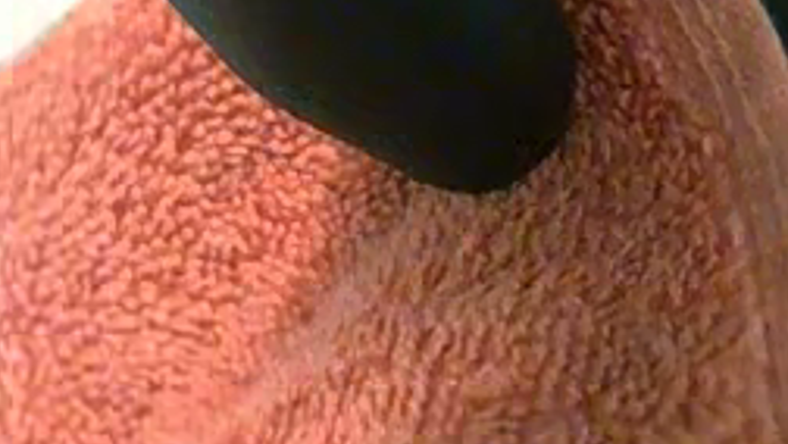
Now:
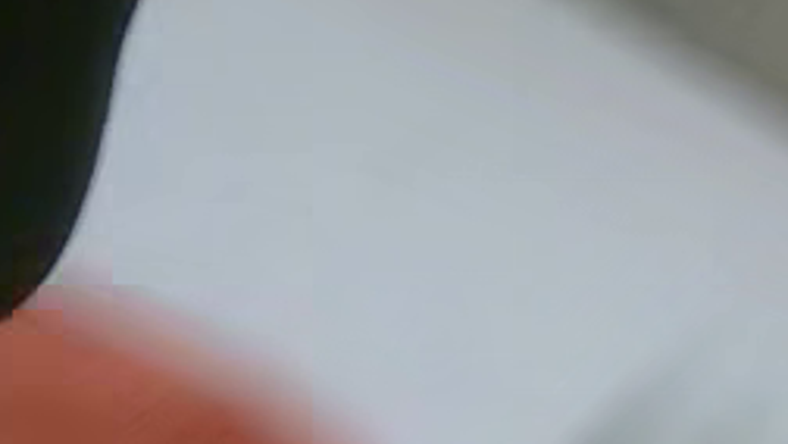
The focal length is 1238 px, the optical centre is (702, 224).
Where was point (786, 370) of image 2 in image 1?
out of view
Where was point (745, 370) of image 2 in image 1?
out of view
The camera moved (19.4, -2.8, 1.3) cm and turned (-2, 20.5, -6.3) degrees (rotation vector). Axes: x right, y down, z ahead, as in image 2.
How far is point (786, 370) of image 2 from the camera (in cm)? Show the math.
Match in image 1: out of view, so can't triangulate
Depth ≈ 45.5 cm
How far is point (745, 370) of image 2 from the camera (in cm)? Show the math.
Match in image 1: out of view, so can't triangulate
Depth ≈ 44.1 cm
